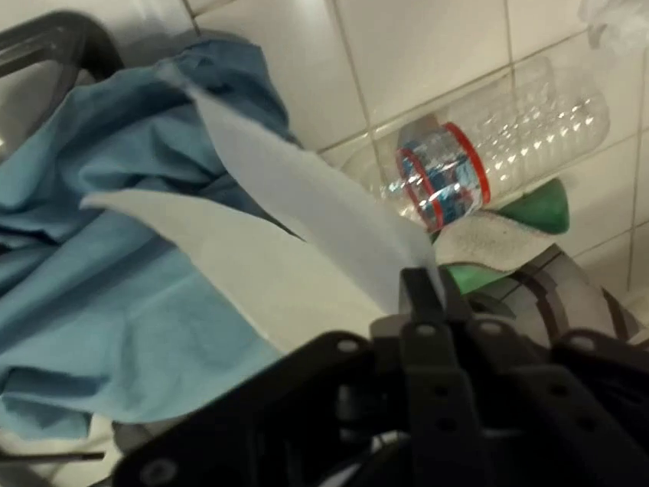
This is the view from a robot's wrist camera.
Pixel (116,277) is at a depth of 0.303 m.
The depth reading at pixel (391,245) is 0.180 m.
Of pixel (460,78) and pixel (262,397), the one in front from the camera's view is pixel (262,397).
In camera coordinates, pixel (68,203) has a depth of 0.318 m.
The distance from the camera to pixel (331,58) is 0.353 m.
